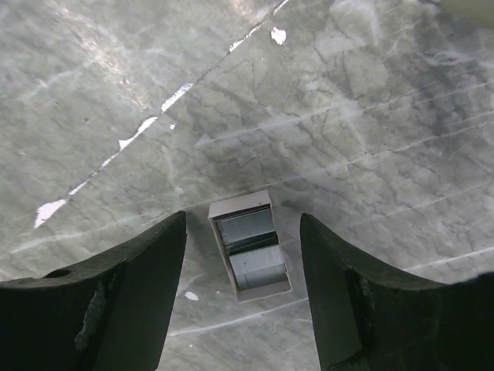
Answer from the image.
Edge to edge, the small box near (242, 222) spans 3 centimeters.
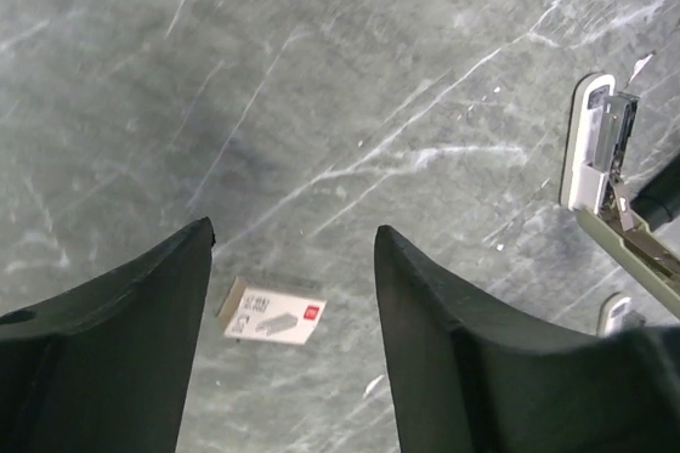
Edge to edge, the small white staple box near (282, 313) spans 3 centimeters.
